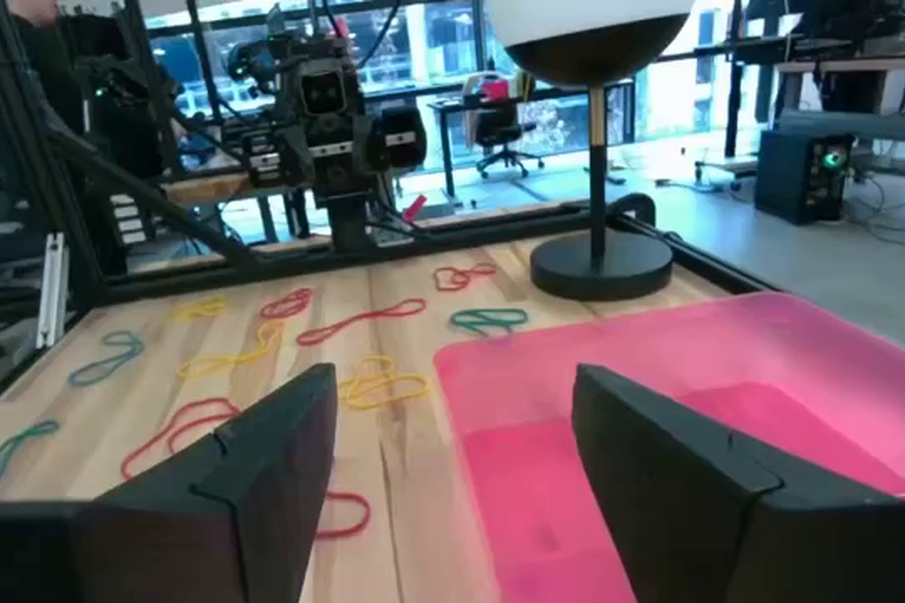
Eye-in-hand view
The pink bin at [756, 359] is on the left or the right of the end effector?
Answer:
right
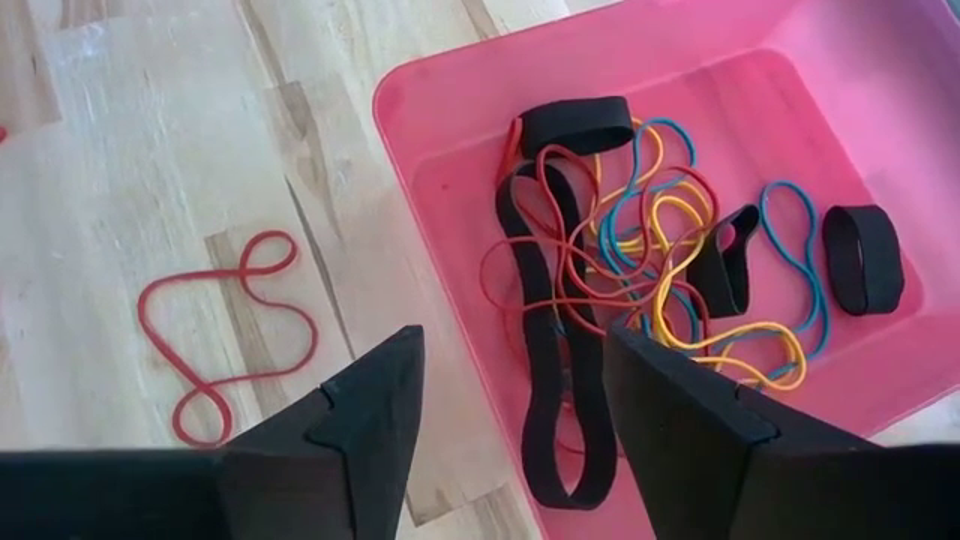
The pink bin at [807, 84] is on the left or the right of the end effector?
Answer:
right
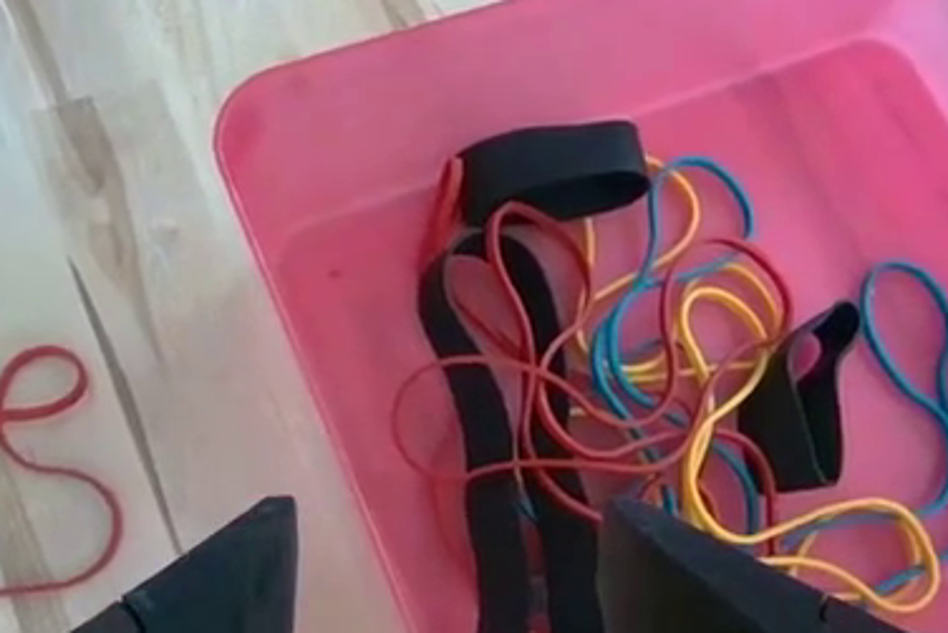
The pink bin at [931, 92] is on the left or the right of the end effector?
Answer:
right
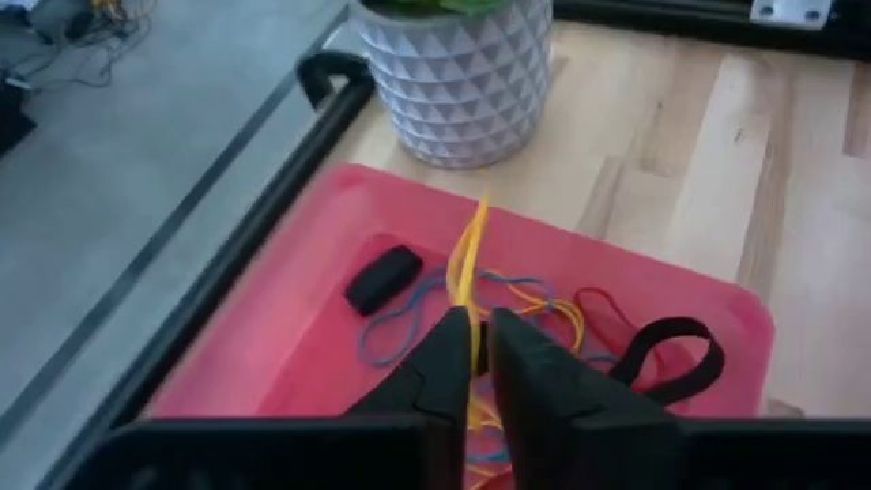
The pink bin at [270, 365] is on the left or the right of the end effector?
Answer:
left
